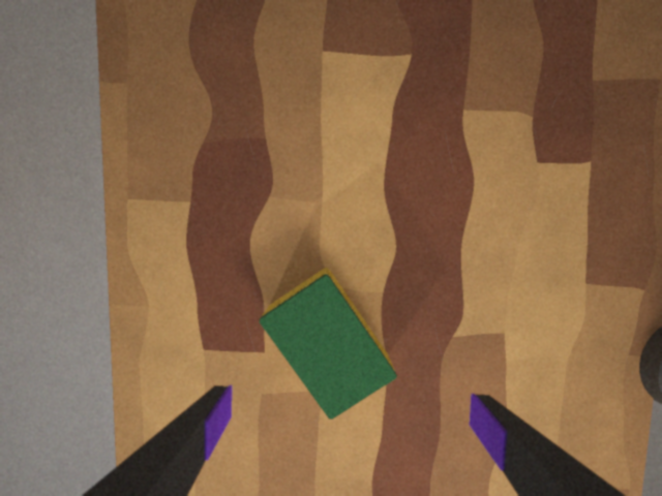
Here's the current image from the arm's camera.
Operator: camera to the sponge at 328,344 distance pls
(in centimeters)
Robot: 24.0
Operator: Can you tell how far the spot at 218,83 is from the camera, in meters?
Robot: 0.259
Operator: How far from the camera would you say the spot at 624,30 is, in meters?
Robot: 0.257
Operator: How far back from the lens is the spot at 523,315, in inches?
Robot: 11.0
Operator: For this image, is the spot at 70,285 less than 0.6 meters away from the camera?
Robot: Nope
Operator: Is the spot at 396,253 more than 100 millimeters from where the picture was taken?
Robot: Yep
